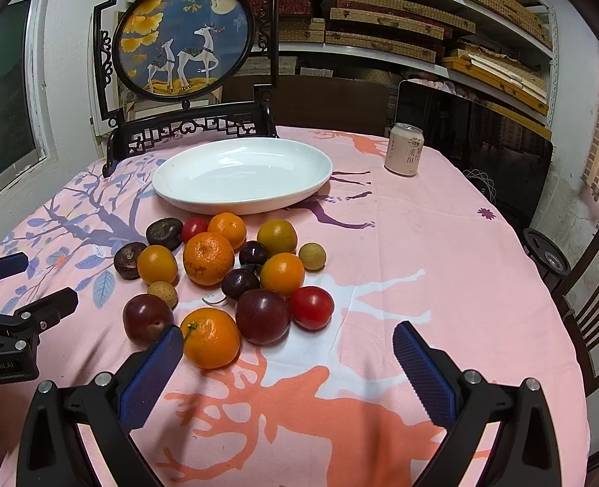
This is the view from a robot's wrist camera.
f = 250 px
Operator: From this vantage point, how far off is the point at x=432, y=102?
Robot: 87.8 cm or so.
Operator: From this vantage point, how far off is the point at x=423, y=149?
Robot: 58.6 cm or so.
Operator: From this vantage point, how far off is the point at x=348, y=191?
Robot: 34.9 cm or so.
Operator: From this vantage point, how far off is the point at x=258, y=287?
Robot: 18.6 cm or so.
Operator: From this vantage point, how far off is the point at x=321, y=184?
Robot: 29.1 cm or so.
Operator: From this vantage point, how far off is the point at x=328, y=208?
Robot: 31.2 cm or so.
